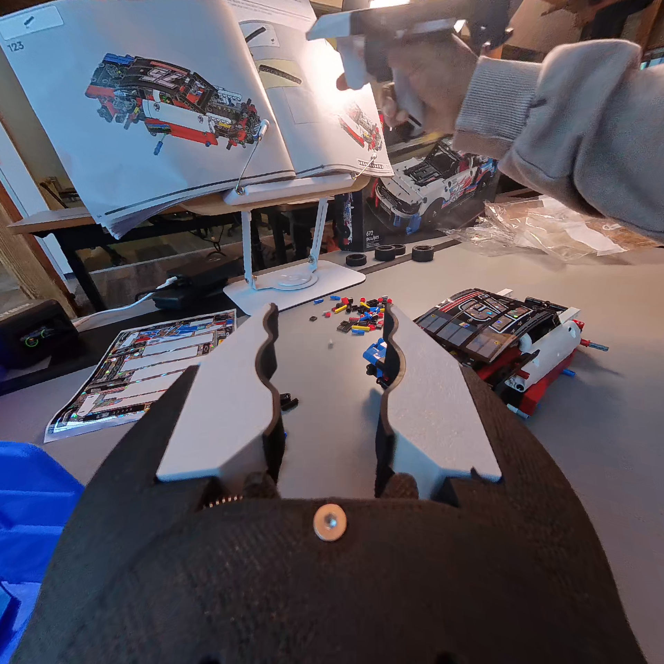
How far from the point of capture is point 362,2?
470 mm

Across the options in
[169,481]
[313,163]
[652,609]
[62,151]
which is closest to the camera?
[169,481]

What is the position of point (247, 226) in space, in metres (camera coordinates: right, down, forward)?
(-0.123, -0.152, 0.402)

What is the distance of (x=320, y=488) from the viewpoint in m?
0.189

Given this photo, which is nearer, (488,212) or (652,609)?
(652,609)

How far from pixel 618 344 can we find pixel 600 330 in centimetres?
2.8

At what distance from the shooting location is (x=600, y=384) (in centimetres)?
24.9

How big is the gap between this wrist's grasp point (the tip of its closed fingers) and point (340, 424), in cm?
12.2

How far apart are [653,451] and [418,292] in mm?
300

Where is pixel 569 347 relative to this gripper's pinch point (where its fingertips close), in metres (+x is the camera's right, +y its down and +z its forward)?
(0.206, 0.028, 0.089)

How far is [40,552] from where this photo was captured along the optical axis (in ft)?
0.455

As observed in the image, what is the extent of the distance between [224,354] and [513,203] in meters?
0.727

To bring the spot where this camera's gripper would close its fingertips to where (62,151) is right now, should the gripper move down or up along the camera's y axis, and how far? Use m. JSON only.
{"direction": "up", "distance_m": 0.162}

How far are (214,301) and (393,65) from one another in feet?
1.272

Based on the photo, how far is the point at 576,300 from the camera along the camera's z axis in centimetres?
38.0

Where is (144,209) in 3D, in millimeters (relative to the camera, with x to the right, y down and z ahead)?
(-200, -131, 298)

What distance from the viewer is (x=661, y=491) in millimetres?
172

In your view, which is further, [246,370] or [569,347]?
[569,347]

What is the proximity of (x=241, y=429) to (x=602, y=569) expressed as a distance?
0.075m

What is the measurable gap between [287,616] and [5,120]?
4119mm

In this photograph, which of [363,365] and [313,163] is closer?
[363,365]

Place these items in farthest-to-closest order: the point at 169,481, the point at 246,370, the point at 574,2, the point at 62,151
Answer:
the point at 574,2
the point at 62,151
the point at 246,370
the point at 169,481

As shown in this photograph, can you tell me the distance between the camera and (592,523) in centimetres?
16.0

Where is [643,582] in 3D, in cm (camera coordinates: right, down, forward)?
(15.4, 12.4, 13.7)

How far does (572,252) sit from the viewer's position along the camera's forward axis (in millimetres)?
491

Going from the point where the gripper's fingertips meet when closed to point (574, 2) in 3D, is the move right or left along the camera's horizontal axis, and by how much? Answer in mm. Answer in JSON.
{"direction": "right", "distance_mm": 3521}

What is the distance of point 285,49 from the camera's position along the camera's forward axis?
370 mm
